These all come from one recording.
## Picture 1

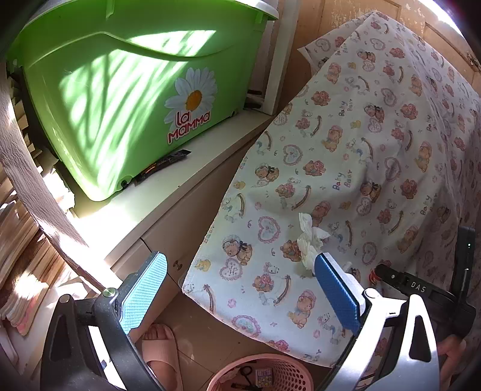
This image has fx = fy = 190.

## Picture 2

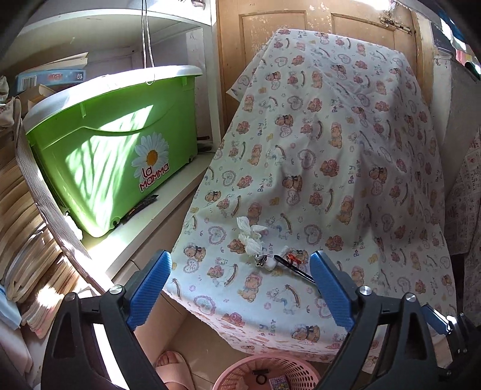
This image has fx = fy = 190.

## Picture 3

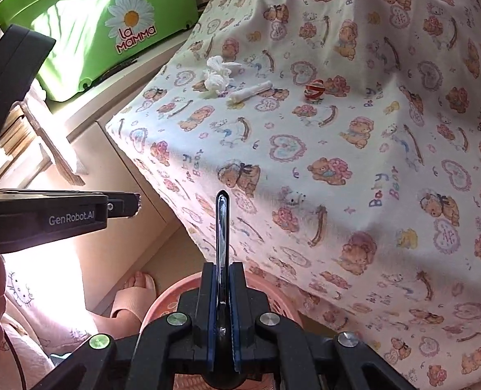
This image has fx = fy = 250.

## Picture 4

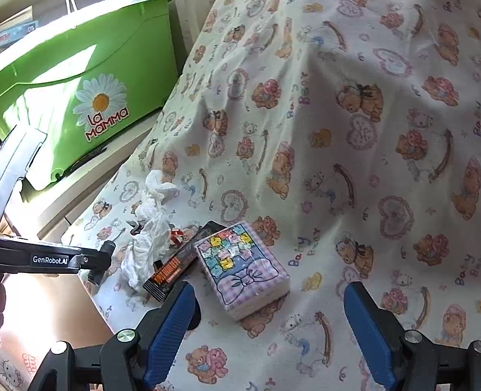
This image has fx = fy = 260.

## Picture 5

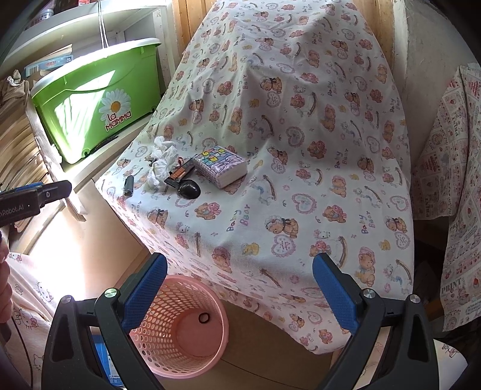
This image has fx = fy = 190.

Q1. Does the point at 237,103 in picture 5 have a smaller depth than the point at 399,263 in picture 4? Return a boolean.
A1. false

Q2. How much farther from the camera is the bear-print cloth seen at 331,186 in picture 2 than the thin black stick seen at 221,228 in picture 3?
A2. 16.4 cm

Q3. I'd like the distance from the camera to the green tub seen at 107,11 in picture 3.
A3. ~32.1 cm

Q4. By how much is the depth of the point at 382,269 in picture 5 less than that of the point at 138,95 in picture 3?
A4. 18.0 cm

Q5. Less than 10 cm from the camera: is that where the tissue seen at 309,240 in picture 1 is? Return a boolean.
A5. false

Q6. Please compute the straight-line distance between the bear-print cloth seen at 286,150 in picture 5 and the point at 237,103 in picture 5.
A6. ~11.7 cm

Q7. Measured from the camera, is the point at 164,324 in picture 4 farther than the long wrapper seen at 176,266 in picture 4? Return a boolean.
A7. false

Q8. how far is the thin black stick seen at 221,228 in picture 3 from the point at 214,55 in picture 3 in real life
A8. ~29.7 cm

